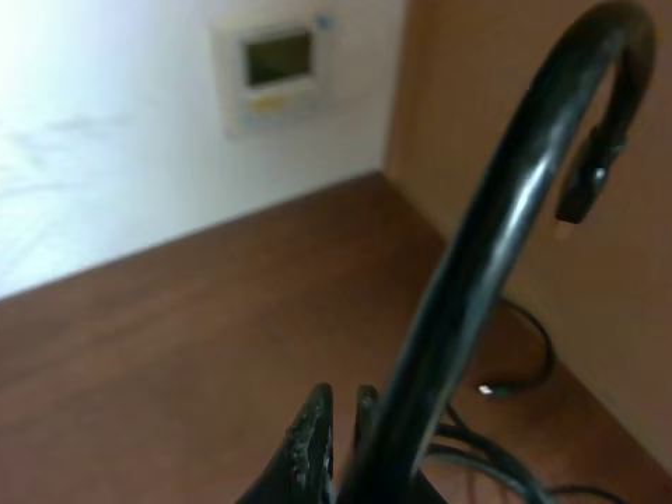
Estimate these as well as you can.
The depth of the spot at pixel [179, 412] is 0.45 metres.
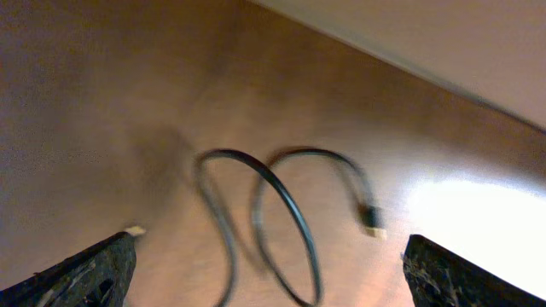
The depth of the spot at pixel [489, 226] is 0.27 metres.
